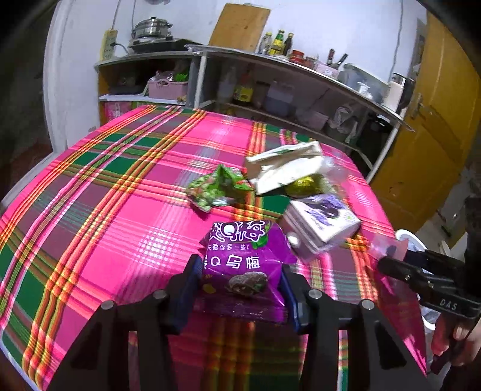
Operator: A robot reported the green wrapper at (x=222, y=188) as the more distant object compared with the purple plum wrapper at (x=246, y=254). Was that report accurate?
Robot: yes
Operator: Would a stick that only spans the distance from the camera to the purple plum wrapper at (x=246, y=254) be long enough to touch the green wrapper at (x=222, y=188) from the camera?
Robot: no
